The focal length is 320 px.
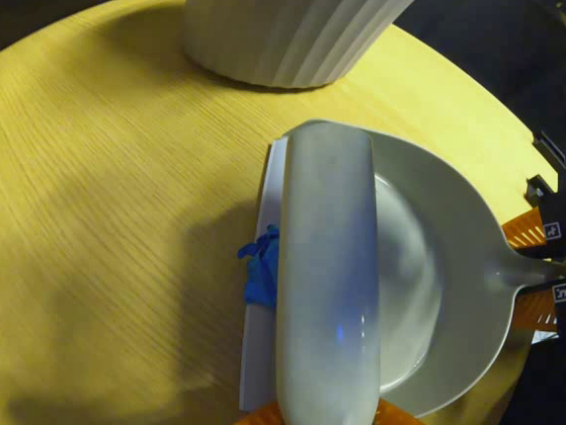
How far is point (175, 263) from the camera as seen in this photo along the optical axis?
18.9 centimetres

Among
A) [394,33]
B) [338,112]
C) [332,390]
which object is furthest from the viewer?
[394,33]

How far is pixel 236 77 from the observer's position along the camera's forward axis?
0.877ft

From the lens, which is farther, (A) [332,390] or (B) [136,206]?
(B) [136,206]

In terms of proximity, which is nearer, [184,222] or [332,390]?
[332,390]

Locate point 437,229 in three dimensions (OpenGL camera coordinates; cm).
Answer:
(11.4, -1.2, -21.5)

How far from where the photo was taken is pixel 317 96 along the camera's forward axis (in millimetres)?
285

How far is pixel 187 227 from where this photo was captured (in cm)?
20.1

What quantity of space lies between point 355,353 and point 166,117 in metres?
0.24

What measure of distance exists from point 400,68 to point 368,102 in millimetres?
118

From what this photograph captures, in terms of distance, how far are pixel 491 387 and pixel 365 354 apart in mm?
213

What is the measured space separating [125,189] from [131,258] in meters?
0.06

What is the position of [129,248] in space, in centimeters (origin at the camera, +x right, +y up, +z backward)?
(-10.0, -2.3, -18.7)

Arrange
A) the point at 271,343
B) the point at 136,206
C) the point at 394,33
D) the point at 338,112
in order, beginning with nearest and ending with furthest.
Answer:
the point at 271,343 < the point at 136,206 < the point at 338,112 < the point at 394,33

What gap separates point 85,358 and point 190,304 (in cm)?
8.3

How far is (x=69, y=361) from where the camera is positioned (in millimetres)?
145

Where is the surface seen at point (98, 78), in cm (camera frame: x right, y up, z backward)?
(-18.4, 15.5, -24.6)

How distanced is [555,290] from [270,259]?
191 mm

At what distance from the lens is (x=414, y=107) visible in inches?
12.21

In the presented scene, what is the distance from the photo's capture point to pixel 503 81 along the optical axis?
73.8 cm

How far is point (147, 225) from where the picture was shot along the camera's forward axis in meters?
0.20

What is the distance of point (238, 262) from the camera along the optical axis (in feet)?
0.65
